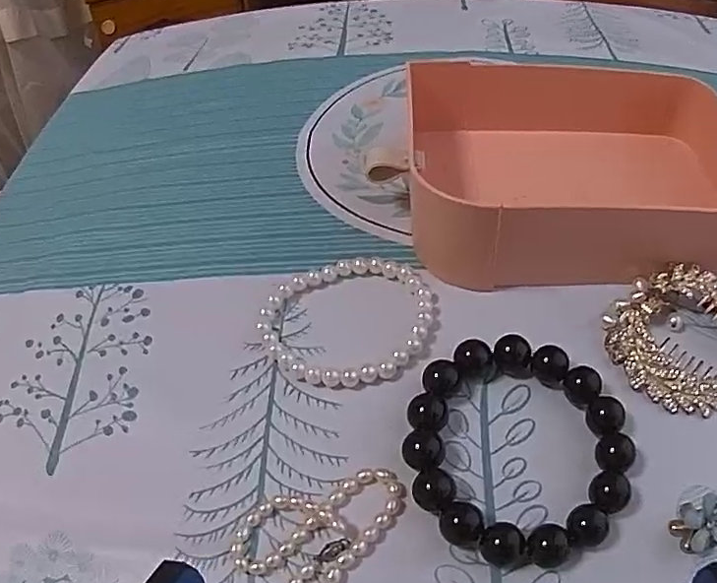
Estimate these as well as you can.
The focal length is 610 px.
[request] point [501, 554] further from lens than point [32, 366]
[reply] No.
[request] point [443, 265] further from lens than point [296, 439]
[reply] Yes.
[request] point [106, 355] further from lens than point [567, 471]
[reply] Yes.
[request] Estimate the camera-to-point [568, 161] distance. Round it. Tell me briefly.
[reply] The depth is 0.32 m.
